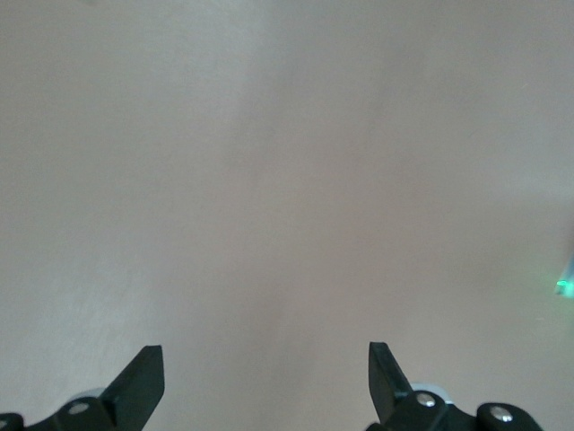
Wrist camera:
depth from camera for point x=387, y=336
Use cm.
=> 41.1
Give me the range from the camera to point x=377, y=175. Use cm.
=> 37.8
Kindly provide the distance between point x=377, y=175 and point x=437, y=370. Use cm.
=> 26.1
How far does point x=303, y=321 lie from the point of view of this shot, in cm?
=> 38.3
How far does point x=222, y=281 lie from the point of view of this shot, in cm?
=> 35.5
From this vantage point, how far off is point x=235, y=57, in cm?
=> 32.6
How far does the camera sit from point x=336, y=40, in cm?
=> 34.6
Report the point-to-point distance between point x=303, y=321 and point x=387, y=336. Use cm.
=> 10.8
